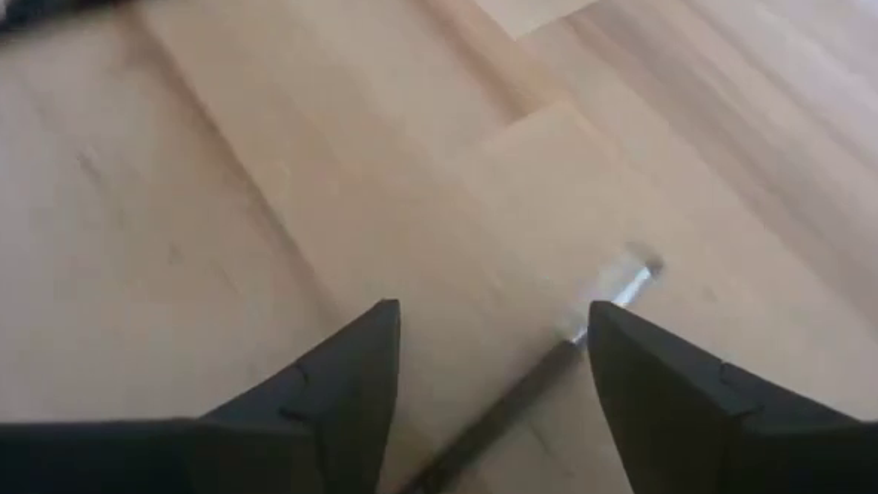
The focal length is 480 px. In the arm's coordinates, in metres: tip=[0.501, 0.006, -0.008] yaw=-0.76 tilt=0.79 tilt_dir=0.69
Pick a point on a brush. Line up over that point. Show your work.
Brush: pixel (577, 340)
Where the gripper would land: (494, 327)
Gap right in the picture ≈ 0.020 m
Gap up in the picture ≈ -0.003 m
Picture right, in the arm's axes = (cos(yaw), sin(yaw)) = (cos(-0.76), sin(-0.76)) = (0.725, -0.689)
Picture up, in the arm's axes = (-sin(yaw), cos(yaw)) = (0.689, 0.725)
Move = gap right · picture right + gap up · picture up = 0.020 · (0.725, -0.689) + (-0.003) · (0.689, 0.725) = (0.012, -0.016) m
Goal = tip + move = (0.501, 0.006) + (0.012, -0.016) = (0.513, -0.010) m
Length of the move = √(0.012² + (-0.016)²) = 0.02000 m
Already lined up (within 0.02 m)? 0.02000 ≥ 0.02, so no
